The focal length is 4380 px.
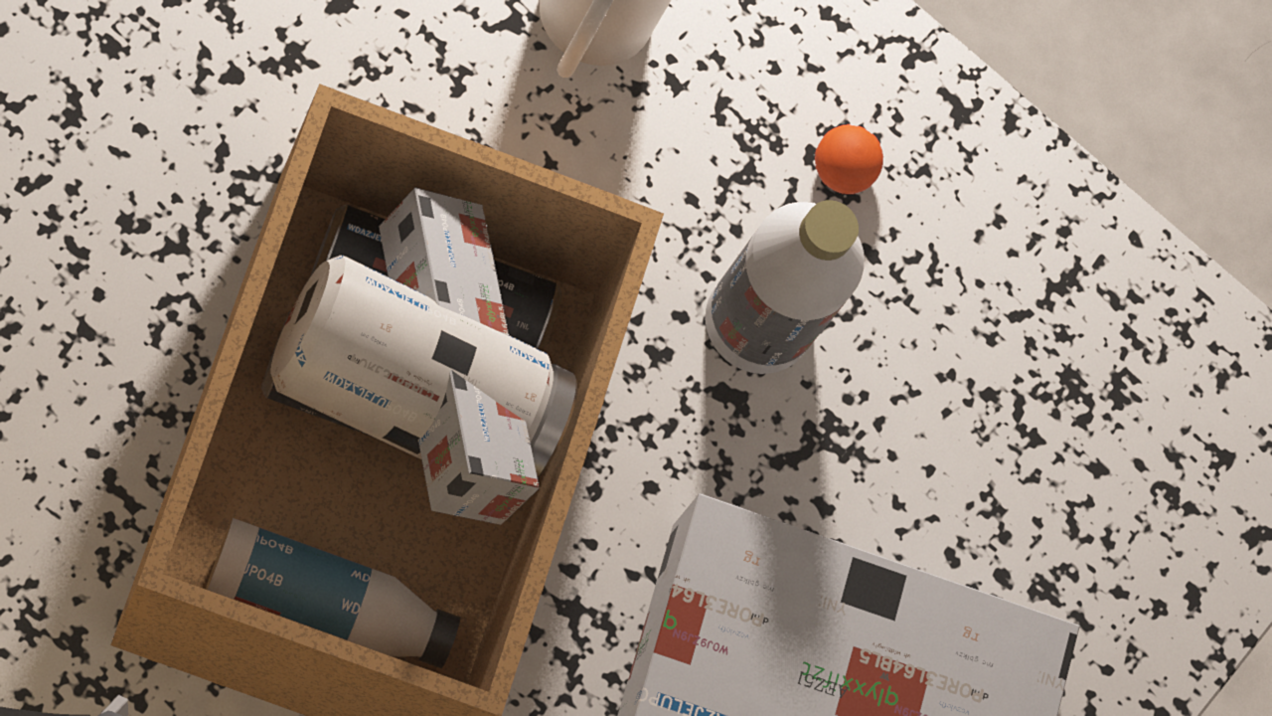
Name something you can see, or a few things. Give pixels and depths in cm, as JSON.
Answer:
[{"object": "mug", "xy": [599, 29], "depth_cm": 248.9}, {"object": "bottle", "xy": [329, 595], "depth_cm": 234.5}]

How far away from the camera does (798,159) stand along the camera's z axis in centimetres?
254.6

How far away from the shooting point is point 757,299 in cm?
241.2

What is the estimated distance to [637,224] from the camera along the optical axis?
2.381 meters

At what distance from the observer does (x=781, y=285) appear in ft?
7.840

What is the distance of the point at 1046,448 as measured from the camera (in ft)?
8.275

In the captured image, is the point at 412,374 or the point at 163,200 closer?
the point at 412,374

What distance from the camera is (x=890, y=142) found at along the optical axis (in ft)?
8.408

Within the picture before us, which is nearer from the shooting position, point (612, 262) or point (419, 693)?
point (419, 693)

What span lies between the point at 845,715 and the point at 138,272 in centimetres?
46.2

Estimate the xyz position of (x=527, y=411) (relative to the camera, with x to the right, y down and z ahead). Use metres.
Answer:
(-0.058, 0.028, 2.313)

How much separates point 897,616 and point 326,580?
1.033 feet

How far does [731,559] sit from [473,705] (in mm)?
195

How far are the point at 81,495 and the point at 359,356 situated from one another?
19.7cm

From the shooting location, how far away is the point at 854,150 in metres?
2.511

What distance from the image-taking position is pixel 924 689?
239.0 cm

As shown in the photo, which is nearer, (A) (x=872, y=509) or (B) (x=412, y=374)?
(B) (x=412, y=374)

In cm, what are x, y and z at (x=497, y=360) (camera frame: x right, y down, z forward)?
(-7.3, 0.1, 231.5)
